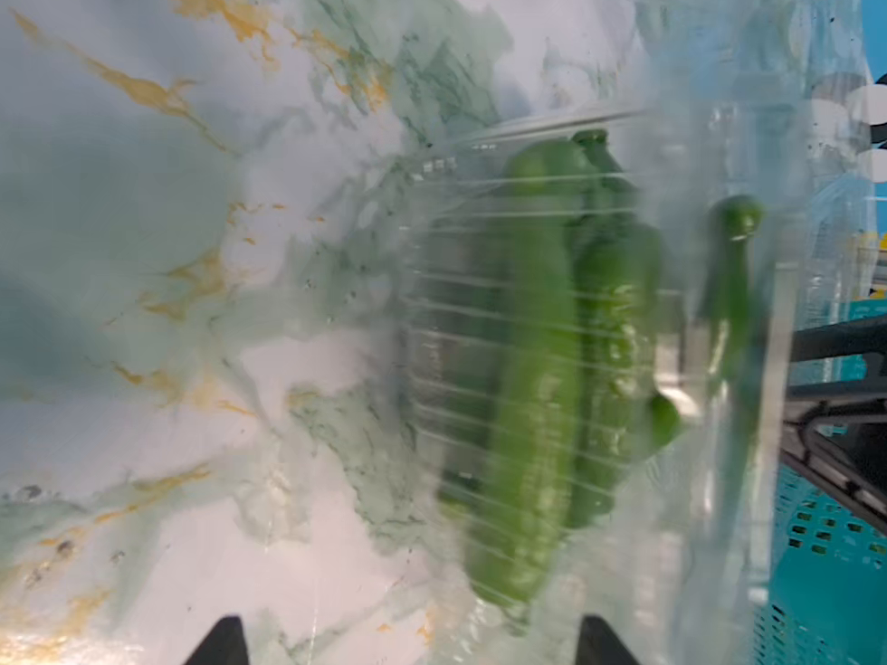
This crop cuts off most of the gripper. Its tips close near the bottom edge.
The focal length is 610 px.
Q1. Looking down the gripper's axis, how far ahead of the tips is the teal basket @ (x=844, y=590)?
A1. about 177 mm

Q2. Is the target, the teal basket @ (x=844, y=590), left or right of where the fingers are?
A2. right

